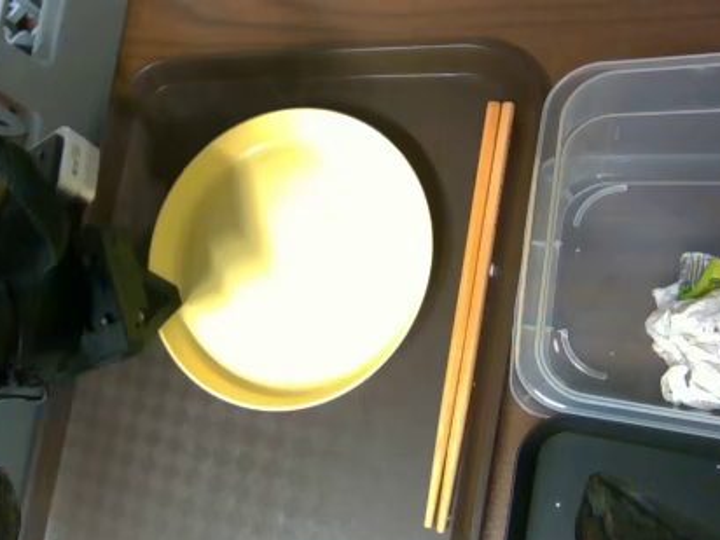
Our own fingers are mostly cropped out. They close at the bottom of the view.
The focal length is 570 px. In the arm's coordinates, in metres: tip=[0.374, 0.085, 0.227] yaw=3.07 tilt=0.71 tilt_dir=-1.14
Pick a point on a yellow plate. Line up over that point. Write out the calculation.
Yellow plate: pixel (292, 236)
Where the gripper would land: (454, 449)
Gap right in the image ≈ -0.094 m
Gap up in the image ≈ 0.128 m
Image right, in the arm's axes = (cos(yaw), sin(yaw)) = (cos(3.07), sin(3.07)) = (-0.997, 0.072)
Image up, in the arm's axes = (-sin(yaw), cos(yaw)) = (-0.072, -0.997)
Move = gap right * image right + gap up * image up = -0.094 * (-0.997, 0.072) + 0.128 * (-0.072, -0.997) = (0.085, -0.134) m
Target = tip + move = (0.374, 0.085) + (0.085, -0.134) = (0.459, -0.049) m
Length of the move = sqrt(0.085^2 + (-0.134)^2) = 0.159 m
Lined up before the move (within 0.02 m)? 0.159 >= 0.02, so no
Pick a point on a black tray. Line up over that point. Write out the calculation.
Black tray: pixel (228, 516)
Where the gripper would land: (454, 449)
Gap right in the image ≈ -0.136 m
Gap up in the image ≈ -0.045 m
Image right, in the arm's axes = (cos(yaw), sin(yaw)) = (cos(3.07), sin(3.07)) = (-0.997, 0.072)
Image up, in the arm's axes = (-sin(yaw), cos(yaw)) = (-0.072, -0.997)
Move = gap right * image right + gap up * image up = -0.136 * (-0.997, 0.072) + (-0.045) * (-0.072, -0.997) = (0.139, 0.035) m
Target = tip + move = (0.374, 0.085) + (0.139, 0.035) = (0.513, 0.120) m
Length of the move = sqrt(0.139^2 + 0.035^2) = 0.143 m
Lined up before the move (within 0.02 m)? 0.143 >= 0.02, so no
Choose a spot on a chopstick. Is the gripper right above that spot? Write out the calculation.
Chopstick: pixel (491, 166)
Where the gripper would land: (454, 449)
Gap right in the image ≈ 0.026 m
Gap up in the image ≈ 0.154 m
Image right, in the arm's axes = (cos(yaw), sin(yaw)) = (cos(3.07), sin(3.07)) = (-0.997, 0.072)
Image up, in the arm's axes = (-sin(yaw), cos(yaw)) = (-0.072, -0.997)
Move = gap right * image right + gap up * image up = 0.026 * (-0.997, 0.072) + 0.154 * (-0.072, -0.997) = (-0.037, -0.152) m
Target = tip + move = (0.374, 0.085) + (-0.037, -0.152) = (0.337, -0.067) m
Length of the move = sqrt((-0.037)^2 + (-0.152)^2) = 0.156 m
Lined up (within 0.02 m)? 0.156 >= 0.02, so no
